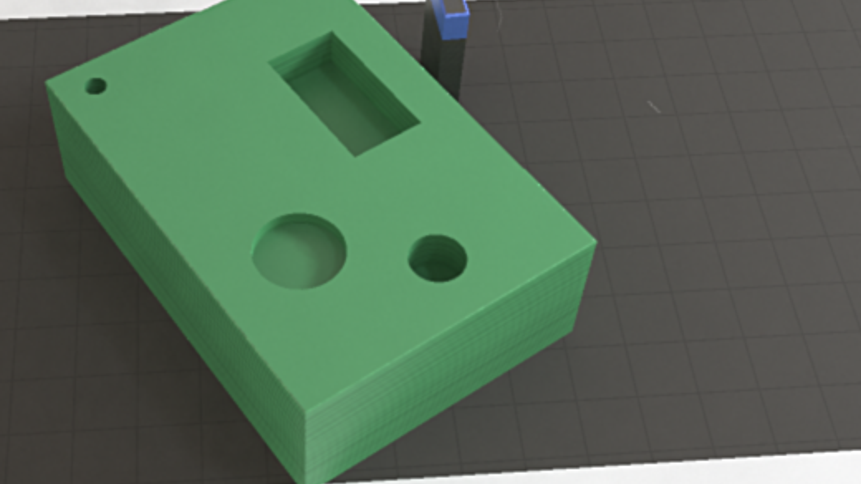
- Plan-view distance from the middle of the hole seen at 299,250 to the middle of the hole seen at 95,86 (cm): 11.4
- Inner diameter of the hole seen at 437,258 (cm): 2.2
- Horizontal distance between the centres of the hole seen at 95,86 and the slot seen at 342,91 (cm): 9.7
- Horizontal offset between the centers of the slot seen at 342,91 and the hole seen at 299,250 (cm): 8.0
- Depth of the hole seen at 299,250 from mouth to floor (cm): 0.6
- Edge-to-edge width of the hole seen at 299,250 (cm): 3.5
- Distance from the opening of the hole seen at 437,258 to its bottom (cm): 1.9
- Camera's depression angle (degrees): 52
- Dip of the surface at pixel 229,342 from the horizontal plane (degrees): 90
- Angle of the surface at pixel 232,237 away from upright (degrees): 90
